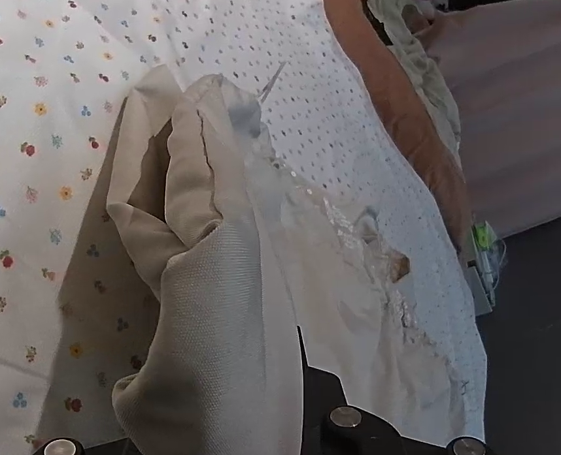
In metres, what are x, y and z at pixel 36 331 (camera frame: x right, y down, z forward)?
(-0.103, 0.044, 0.145)

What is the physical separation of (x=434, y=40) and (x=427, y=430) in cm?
148.1

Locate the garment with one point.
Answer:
(218, 301)

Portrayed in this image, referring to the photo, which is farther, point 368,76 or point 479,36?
point 479,36

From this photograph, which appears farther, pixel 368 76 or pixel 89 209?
pixel 368 76

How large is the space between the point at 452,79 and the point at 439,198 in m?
0.867

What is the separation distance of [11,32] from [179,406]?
0.219 meters

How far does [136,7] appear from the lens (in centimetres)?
28.5

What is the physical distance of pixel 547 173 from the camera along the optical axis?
5.570ft

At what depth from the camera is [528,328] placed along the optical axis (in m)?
1.709

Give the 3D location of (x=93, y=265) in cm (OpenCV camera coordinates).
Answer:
(-9.1, 1.8, 18.2)

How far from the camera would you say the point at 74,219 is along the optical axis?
180mm

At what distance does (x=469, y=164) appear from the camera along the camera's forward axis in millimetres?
1776

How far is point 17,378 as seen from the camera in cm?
13.0

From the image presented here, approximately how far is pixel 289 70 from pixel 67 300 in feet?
1.490

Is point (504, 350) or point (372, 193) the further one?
point (504, 350)

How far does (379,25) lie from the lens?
2.593 ft

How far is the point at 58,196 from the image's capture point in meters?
0.174
